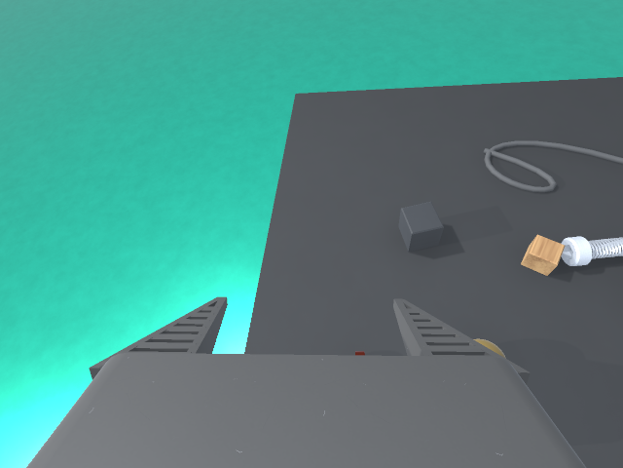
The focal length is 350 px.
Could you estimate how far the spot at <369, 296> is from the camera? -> 39.7 cm
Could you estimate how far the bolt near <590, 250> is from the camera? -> 36.3 cm
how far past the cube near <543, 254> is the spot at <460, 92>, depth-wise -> 19.6 cm
